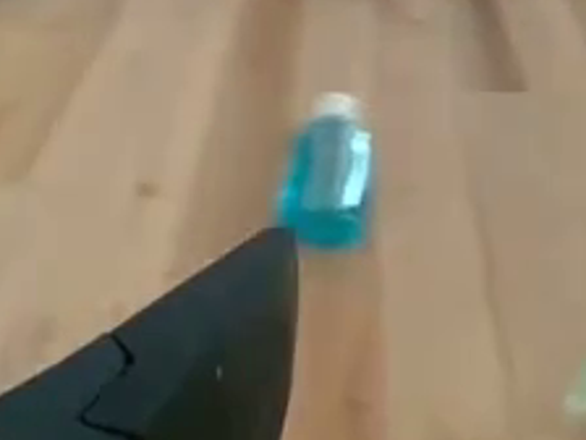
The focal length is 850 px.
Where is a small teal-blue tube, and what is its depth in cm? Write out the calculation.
Pixel: (330, 176)
Endpoints: (288, 166), (371, 176)
Size in the image = sqrt((371 - 288)^2 + (176 - 166)^2) = 84 px
Real size ≈ 3.7 cm
Depth = focal length * real size / size in the image = 850 * 3.7 / 84 = 37.4 cm
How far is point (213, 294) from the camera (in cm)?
8.3
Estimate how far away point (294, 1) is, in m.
0.549
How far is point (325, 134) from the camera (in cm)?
38.6
